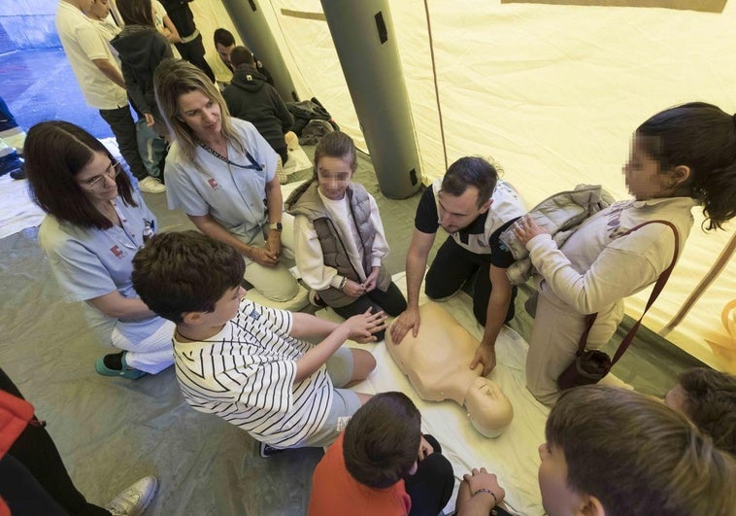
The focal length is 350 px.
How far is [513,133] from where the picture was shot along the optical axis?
149cm

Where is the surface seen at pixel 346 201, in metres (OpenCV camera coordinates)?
(-0.08, -0.22, 1.36)

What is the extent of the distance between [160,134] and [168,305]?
246 cm

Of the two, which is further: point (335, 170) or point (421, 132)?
point (421, 132)

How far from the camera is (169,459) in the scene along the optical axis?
4.23 ft

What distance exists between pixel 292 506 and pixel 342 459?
568 millimetres

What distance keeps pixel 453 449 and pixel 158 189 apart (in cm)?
285

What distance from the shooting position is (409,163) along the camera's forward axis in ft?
7.26

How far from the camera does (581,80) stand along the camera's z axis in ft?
3.79

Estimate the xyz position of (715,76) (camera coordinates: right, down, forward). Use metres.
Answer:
(0.89, -0.47, 0.90)

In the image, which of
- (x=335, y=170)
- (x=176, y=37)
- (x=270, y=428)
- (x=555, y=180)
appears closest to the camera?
(x=270, y=428)

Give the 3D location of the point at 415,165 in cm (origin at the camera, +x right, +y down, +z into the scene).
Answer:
(30, -59, 225)

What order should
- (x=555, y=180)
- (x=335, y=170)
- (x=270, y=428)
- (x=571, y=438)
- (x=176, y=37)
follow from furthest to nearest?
(x=176, y=37) > (x=555, y=180) > (x=335, y=170) > (x=270, y=428) > (x=571, y=438)

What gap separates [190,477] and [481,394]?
1047 millimetres

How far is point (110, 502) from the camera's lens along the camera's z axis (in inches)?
45.4

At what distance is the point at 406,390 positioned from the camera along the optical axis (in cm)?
135

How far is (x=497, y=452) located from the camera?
115 centimetres

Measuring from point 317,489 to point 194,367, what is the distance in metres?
0.38

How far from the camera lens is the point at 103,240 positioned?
1.19 meters

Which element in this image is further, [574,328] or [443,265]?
[443,265]

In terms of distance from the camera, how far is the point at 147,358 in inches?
58.1

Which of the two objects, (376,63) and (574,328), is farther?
(376,63)

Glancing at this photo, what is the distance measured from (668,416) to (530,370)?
79cm
